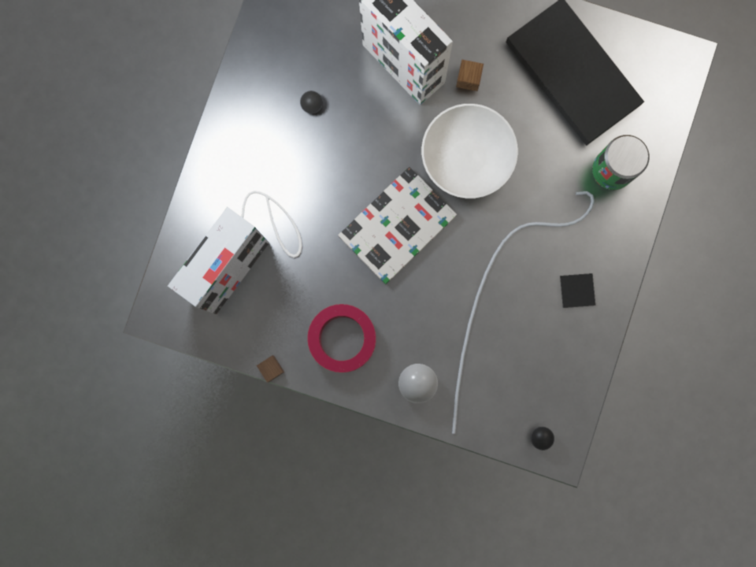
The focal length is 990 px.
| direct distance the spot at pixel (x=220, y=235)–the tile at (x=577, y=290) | 0.62 m |
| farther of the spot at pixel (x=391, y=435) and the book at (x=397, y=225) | the spot at pixel (x=391, y=435) |
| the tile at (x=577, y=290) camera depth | 1.72 m |
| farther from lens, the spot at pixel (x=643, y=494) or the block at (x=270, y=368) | the spot at pixel (x=643, y=494) |
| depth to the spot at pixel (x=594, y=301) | 1.72 m |
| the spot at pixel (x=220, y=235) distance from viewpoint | 1.55 m |
